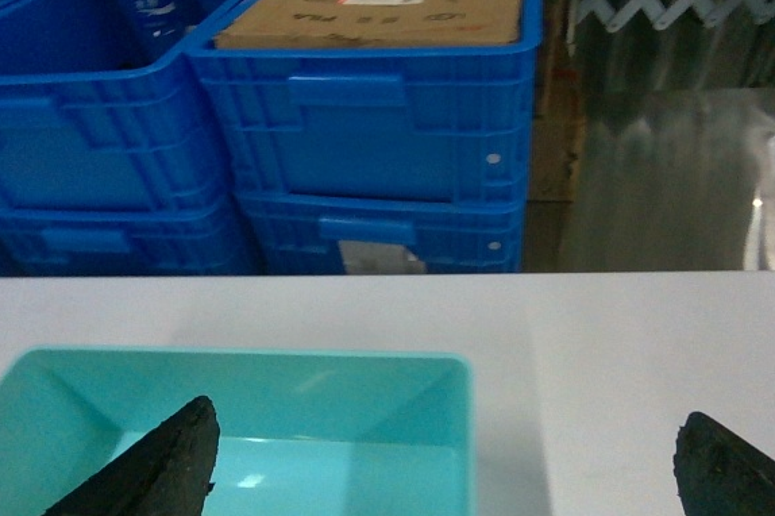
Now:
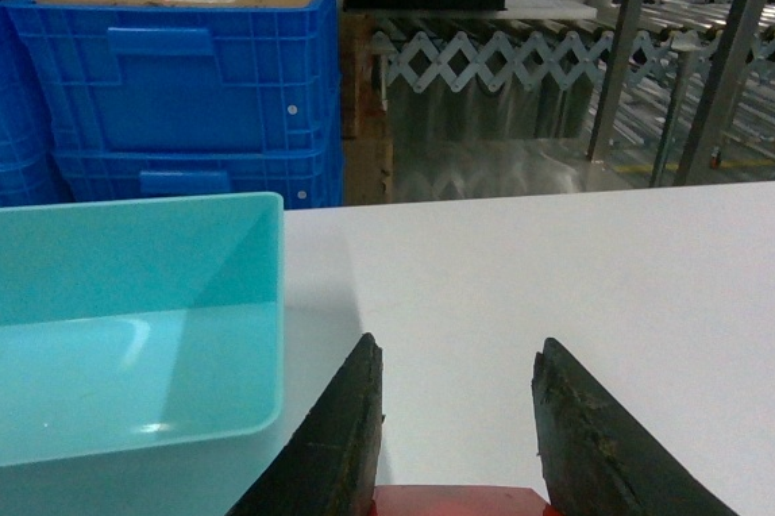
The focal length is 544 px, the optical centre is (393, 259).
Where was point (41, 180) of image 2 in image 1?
[224, 219]
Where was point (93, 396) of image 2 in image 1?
out of view
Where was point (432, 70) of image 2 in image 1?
[634, 5]
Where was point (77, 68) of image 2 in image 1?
[258, 114]
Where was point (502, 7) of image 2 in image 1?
out of view
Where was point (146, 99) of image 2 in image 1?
[328, 145]
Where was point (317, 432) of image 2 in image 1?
on the gripper
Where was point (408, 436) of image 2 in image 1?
out of view
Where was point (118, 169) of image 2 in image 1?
[297, 210]
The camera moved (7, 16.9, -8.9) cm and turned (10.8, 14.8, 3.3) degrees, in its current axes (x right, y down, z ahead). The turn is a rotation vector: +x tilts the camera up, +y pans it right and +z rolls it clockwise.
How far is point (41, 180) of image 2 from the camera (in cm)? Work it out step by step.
Same point in image 1: (224, 219)
Lens distortion: small
Corrected for the turn = (224, 219) rotated by (-10.8, -14.8, -3.3) degrees = (51, 340)
Shift in y = 340 - 180 = 160 px
Pixels from centre = 340 - 259 = 81 px
Depth = (focal length * move down - pixels from centre * move ahead) / shift = (544 * 16.9 - 81 * (-8.9)) / 160 = (9193.6 - (-720.9)) / 160 = 9914.5 / 160 = 62.0 cm
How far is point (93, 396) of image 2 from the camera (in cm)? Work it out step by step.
Same point in image 1: out of view, so can't triangulate
Depth by eye ≈ 36.8 cm
